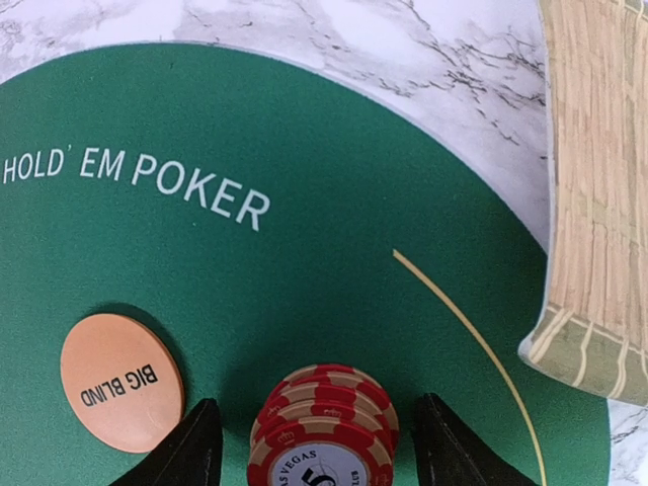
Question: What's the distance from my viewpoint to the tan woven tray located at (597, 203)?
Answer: 7.6 cm

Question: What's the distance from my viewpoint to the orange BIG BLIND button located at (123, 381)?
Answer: 9.4 cm

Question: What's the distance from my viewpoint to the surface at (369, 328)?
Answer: 9.8 cm

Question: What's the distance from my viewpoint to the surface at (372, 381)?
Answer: 9.4 cm

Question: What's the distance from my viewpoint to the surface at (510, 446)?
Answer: 9.4 cm

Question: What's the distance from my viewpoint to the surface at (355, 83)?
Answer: 10.5 cm

